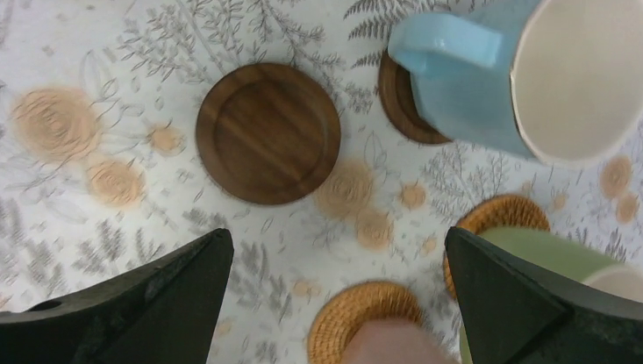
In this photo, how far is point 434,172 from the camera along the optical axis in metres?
0.283

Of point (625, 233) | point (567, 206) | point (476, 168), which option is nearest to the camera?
point (476, 168)

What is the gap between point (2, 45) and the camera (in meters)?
0.201

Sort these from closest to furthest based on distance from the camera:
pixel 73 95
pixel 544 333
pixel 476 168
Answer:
pixel 544 333, pixel 73 95, pixel 476 168

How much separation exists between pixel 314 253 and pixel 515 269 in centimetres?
18.7

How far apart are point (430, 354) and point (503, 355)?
0.498 feet

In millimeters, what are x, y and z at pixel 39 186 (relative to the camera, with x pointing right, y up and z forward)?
(-157, -3, 219)

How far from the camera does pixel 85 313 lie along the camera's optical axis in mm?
70

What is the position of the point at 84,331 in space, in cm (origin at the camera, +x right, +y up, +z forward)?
(-4.1, -2.6, 6.7)

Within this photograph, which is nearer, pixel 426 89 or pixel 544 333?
pixel 544 333

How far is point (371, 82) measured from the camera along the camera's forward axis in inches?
10.02

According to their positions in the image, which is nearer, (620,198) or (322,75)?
(322,75)

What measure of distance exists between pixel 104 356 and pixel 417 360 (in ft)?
0.658

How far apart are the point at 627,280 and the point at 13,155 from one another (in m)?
0.360

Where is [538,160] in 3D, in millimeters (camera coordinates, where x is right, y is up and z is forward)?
(97, 10, 165)

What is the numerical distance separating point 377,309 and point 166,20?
0.786 feet

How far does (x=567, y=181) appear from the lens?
1.049 ft

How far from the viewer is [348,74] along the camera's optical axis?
25.0 centimetres

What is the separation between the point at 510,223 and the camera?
0.998ft

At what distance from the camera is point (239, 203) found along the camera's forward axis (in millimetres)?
250

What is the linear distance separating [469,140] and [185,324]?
17.2 cm

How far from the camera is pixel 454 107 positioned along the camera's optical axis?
195 millimetres

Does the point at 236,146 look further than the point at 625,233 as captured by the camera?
No
